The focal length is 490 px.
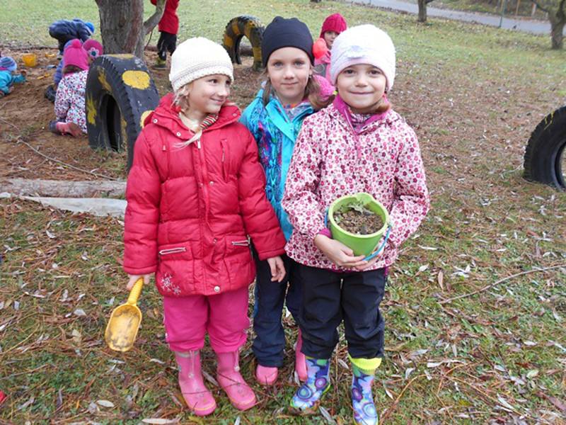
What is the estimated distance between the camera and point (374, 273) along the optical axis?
2070 mm

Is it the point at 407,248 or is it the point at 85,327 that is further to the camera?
the point at 407,248

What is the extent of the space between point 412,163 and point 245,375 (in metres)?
1.45

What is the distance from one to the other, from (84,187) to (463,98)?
6.59 metres

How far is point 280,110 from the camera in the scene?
216 cm

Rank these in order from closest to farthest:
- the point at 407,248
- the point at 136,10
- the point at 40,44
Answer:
the point at 407,248, the point at 136,10, the point at 40,44

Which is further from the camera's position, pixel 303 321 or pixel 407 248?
pixel 407 248

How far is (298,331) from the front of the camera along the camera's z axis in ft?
9.52

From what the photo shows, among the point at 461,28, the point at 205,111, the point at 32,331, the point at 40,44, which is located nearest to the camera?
the point at 205,111

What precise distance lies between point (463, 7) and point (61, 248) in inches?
1032

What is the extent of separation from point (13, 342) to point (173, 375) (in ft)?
3.11

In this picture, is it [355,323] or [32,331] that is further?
[32,331]

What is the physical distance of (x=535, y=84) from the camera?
31.9 ft

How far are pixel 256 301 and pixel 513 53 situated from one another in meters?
13.9

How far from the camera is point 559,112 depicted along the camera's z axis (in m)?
4.75

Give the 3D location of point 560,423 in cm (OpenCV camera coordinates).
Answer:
(138, 105, 242)

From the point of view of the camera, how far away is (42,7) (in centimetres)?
1647

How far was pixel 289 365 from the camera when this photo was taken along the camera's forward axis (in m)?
2.70

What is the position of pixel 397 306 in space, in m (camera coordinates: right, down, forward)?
(0.75, 0.61, 3.20)

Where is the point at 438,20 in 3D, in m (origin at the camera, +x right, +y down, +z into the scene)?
(6.20, -7.64, 19.45)

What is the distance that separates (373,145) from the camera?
1.95 m

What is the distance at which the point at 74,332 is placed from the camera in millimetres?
2816

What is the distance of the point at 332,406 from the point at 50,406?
54.4 inches
